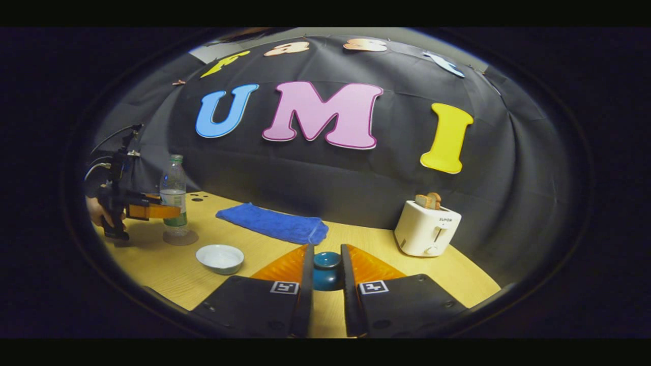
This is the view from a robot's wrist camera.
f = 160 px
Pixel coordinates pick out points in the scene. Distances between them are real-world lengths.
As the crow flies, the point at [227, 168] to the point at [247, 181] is 12.5 centimeters.
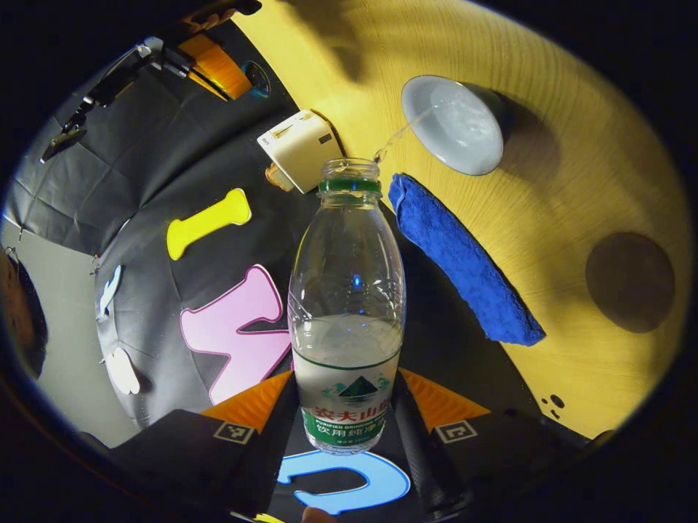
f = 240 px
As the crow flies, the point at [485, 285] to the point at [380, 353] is 27.6 centimeters.
